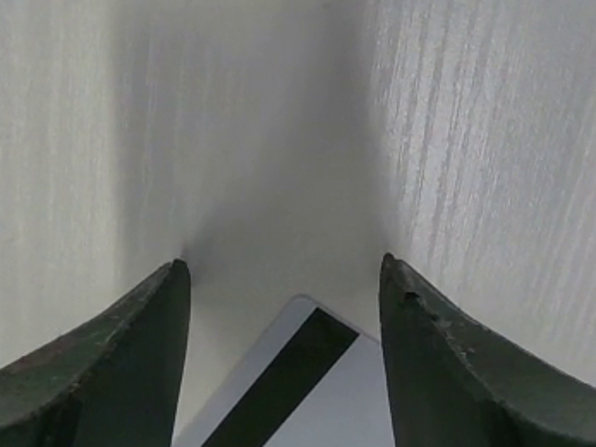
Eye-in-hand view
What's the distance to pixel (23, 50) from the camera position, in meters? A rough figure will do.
The depth is 0.13m.
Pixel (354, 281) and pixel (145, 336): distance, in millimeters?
Somewhere around 62mm.
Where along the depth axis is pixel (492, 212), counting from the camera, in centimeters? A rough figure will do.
15cm.
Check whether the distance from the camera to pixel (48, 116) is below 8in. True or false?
true
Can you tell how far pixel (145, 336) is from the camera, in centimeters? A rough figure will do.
It's about 10cm away.
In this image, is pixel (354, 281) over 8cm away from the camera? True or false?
true
